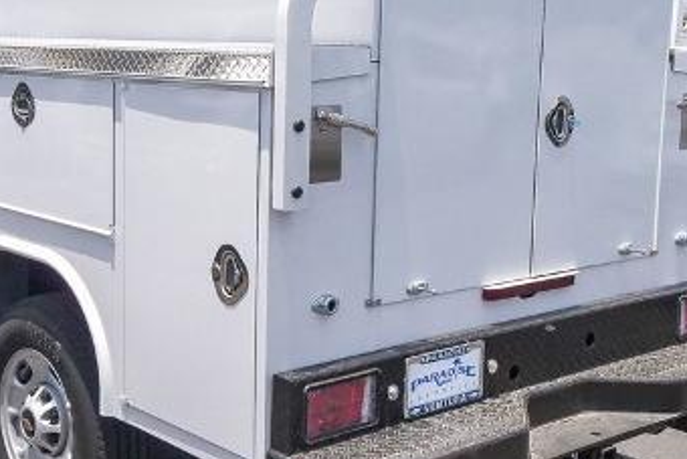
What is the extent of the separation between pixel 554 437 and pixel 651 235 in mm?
959

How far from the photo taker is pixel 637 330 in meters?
4.16

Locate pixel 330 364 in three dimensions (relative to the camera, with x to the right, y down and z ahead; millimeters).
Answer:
(-37, 362, 3187)

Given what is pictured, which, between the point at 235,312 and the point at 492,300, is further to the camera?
the point at 492,300

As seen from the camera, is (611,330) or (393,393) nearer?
(393,393)

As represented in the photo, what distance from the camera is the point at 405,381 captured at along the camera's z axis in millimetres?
3356

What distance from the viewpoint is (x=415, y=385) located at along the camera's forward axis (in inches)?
134

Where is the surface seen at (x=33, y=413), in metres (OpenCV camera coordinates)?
(-1.04, 0.62, 3.92)

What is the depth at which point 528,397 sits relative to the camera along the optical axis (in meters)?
3.62

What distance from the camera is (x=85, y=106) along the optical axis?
3.54 m

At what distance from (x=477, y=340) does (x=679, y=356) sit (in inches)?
37.9

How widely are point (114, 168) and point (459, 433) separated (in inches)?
49.2

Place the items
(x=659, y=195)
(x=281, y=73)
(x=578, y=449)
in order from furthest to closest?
(x=659, y=195) > (x=578, y=449) > (x=281, y=73)

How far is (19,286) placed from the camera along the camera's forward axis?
4.28m

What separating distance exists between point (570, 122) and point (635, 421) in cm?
97

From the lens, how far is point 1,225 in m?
3.99

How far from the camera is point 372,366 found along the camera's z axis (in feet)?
10.7

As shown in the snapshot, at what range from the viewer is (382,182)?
332cm

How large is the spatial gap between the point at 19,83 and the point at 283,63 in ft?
4.31

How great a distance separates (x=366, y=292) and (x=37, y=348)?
121 cm

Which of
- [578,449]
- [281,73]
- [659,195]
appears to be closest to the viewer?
[281,73]

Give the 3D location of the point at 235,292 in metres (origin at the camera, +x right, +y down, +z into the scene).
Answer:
(-0.28, 0.16, 3.09)

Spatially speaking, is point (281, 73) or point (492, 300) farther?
point (492, 300)
